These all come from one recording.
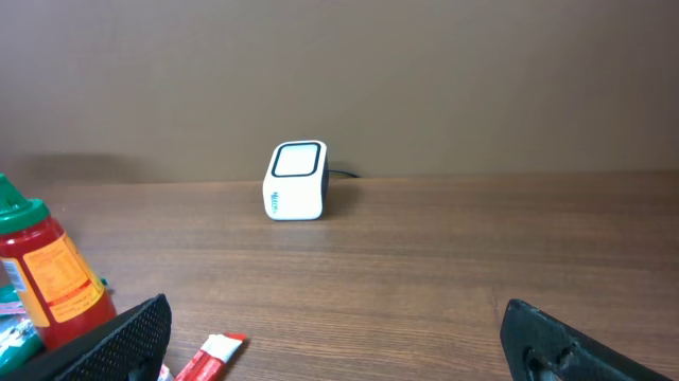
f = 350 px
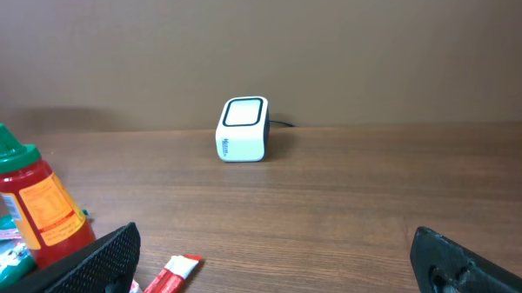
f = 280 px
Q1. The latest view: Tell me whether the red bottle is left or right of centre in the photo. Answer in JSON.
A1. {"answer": "left"}

